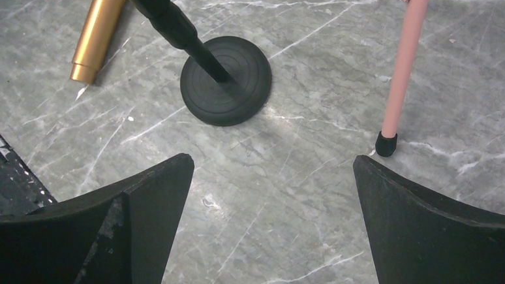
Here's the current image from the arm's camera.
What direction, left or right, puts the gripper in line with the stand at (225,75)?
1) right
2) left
2) left
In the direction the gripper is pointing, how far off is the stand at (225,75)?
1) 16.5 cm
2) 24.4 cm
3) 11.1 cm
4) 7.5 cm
1) 16.5 cm
